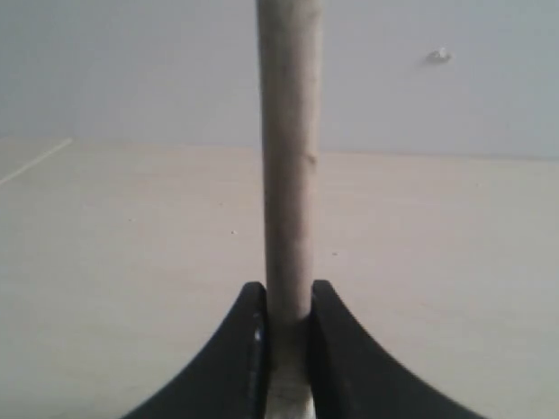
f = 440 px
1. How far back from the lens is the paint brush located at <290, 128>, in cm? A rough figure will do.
Close to 7 cm.
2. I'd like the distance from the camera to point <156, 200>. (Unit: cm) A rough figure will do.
Roughly 50 cm from the viewpoint.
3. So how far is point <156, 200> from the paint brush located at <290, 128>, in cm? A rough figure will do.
It's about 45 cm.
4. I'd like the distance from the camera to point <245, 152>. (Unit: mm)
Somewhere near 599 mm.
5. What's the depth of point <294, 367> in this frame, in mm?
Approximately 104 mm.
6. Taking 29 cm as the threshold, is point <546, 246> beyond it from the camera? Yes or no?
yes
